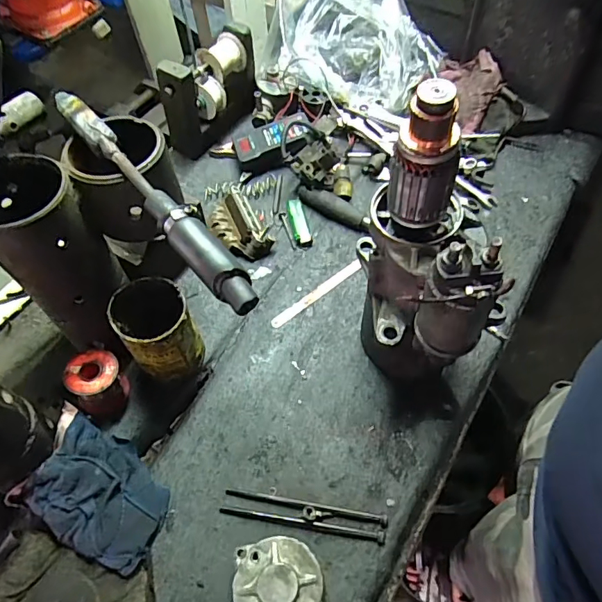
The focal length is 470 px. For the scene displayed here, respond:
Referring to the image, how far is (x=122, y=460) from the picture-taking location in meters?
0.49

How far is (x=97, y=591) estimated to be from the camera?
0.43 meters

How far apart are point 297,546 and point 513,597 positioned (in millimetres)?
235

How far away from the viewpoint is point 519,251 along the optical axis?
2.087 ft

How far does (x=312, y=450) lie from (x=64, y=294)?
29.9 cm

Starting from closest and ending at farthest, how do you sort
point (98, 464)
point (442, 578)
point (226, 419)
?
point (98, 464) → point (226, 419) → point (442, 578)

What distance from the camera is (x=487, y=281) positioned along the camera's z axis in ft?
1.01

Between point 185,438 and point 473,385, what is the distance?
33.4 cm

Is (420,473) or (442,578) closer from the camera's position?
(420,473)

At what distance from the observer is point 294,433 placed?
0.52 meters

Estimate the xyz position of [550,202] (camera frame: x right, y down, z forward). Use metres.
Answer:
(0.365, -0.143, 0.681)

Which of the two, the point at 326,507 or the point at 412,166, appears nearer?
the point at 412,166

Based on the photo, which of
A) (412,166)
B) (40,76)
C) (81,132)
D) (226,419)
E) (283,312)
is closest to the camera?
(412,166)

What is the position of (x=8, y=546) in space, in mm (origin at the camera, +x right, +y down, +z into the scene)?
(-277, 233, 447)

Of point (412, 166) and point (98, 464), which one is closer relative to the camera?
point (412, 166)

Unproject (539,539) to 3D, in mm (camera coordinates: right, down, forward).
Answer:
(218, 218, 417)

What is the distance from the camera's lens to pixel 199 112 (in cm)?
71.7

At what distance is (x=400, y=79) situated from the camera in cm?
75.5

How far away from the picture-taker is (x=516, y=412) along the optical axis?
133.0 cm

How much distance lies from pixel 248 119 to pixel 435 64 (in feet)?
1.01

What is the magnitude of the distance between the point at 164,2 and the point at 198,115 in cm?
59.7

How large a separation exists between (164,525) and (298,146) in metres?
0.52

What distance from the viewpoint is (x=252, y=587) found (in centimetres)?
40.7
